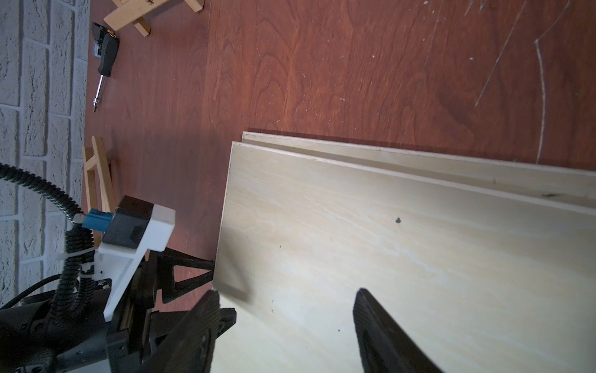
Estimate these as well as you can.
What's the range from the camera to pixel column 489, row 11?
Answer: Close to 141 millimetres.
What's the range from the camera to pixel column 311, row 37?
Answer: Close to 209 millimetres.
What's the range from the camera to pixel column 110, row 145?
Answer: Close to 470 millimetres.
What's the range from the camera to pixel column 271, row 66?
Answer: Close to 236 millimetres.
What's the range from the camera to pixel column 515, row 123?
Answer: Close to 136 millimetres.
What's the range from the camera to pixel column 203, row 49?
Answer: Close to 296 millimetres.
